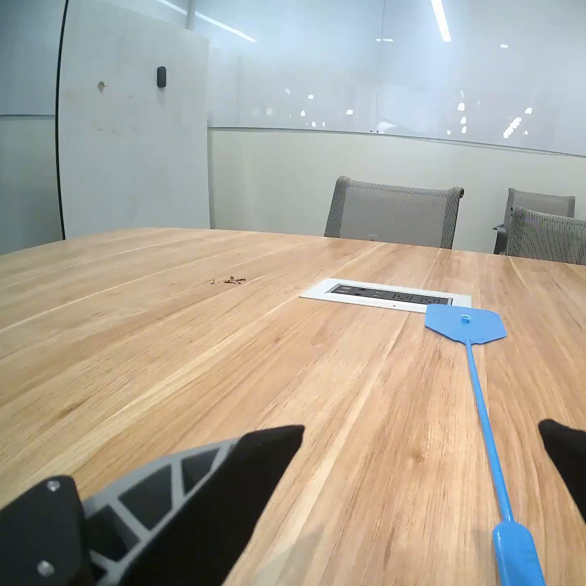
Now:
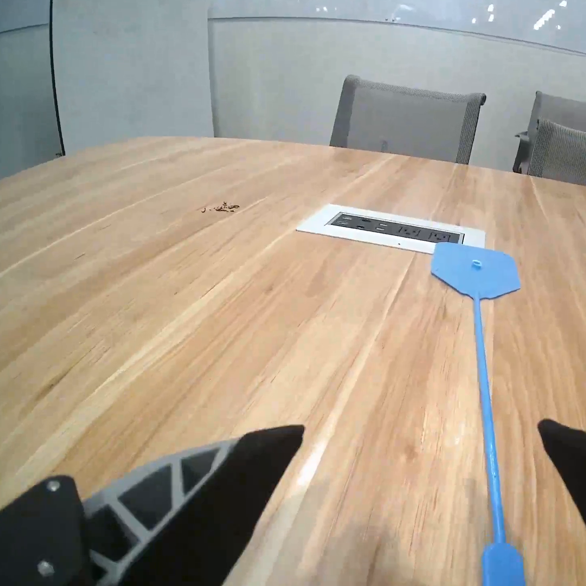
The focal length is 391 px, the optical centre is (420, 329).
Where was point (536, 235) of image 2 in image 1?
[517, 298]
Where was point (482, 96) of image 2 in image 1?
[460, 190]
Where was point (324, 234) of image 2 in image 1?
[325, 299]
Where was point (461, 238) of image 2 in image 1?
[449, 301]
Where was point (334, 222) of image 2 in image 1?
[333, 290]
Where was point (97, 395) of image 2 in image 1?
[117, 417]
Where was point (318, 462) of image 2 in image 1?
[331, 467]
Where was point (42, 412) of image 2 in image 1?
[61, 429]
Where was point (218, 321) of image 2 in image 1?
[231, 363]
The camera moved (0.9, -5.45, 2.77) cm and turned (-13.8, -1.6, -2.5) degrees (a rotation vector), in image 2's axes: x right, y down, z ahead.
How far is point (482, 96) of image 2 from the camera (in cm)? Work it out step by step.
Same point in image 1: (460, 190)
Lens distortion: too large to triangulate
Depth by eye ~ 102.7 cm
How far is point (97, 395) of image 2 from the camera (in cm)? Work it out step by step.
Same point in image 1: (117, 417)
Lens distortion: too large to triangulate
Depth by eye ~ 23.8 cm
